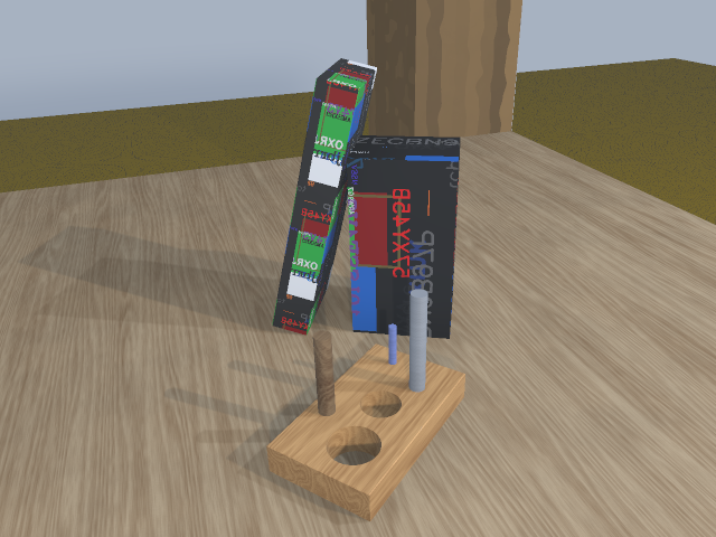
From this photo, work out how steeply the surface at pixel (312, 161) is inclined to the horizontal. roughly 90°
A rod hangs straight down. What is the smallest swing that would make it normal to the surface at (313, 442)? roughly 0°
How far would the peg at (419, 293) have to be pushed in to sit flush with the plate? roughly 6.3cm
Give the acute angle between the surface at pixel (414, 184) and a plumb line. roughly 0°
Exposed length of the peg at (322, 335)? roughly 5.0cm
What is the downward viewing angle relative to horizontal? roughly 27°
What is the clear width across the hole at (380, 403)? roughly 2.4cm
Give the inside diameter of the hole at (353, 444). roughly 2.9cm
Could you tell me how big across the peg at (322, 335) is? roughly 1.0cm
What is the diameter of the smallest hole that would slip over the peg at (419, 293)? roughly 1.0cm
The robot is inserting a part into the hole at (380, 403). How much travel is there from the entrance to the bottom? roughly 1.2cm
